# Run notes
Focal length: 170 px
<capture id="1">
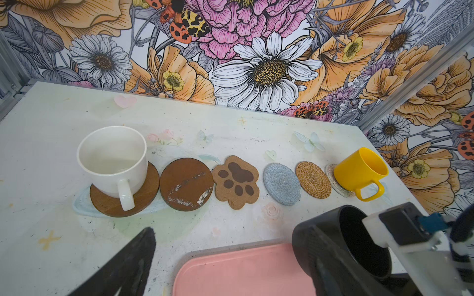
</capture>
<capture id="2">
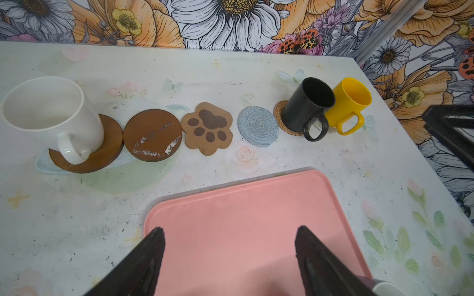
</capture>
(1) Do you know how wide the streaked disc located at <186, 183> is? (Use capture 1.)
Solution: around 10.7 cm
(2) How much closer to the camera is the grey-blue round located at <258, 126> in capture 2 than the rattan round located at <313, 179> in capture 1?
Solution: 6.1 cm
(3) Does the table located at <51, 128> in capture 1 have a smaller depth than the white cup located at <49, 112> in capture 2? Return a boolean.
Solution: false
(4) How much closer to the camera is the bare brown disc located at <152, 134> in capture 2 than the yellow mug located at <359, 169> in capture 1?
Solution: 9.1 cm
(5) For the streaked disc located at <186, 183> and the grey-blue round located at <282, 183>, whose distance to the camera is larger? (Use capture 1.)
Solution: the grey-blue round
